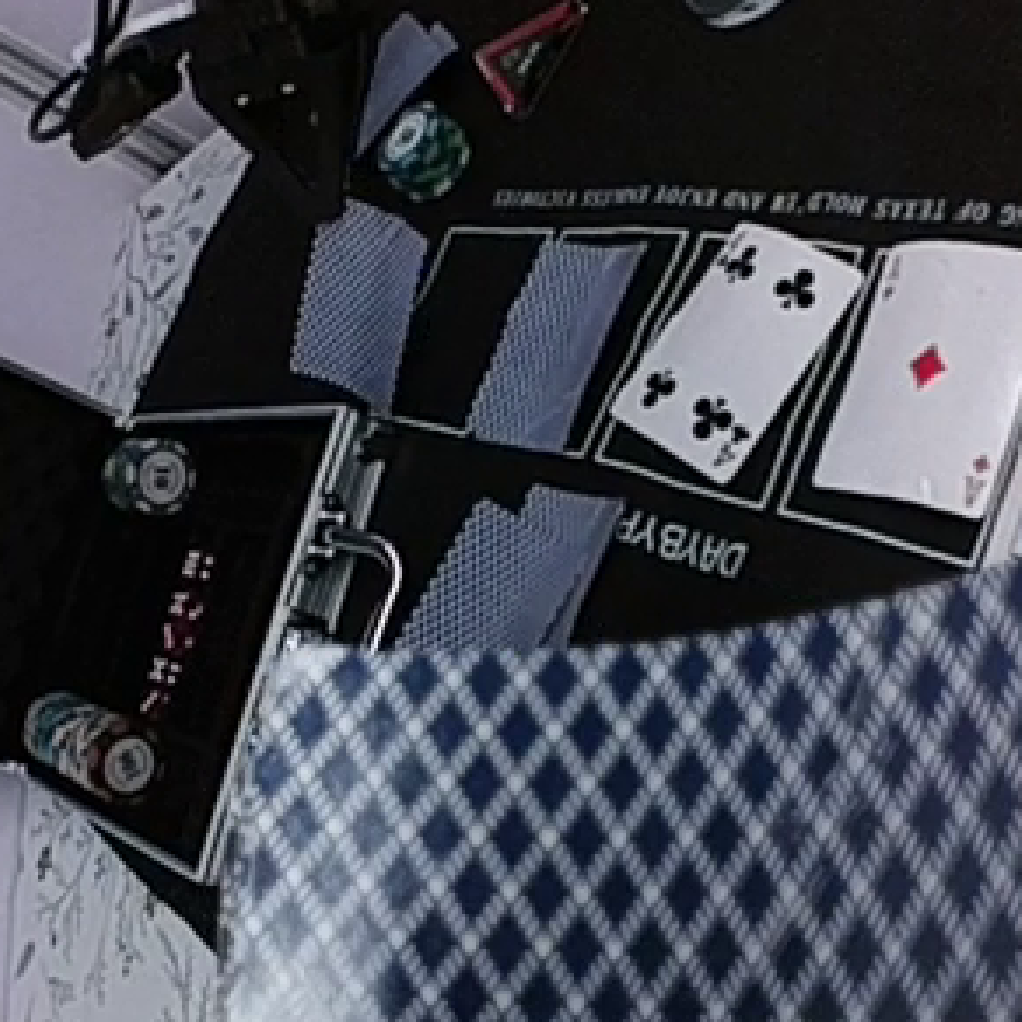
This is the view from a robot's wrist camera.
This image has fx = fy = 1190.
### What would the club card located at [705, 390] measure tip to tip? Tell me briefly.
I'd say 8.5 centimeters.

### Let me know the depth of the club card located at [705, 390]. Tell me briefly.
Maybe 38.9 centimeters.

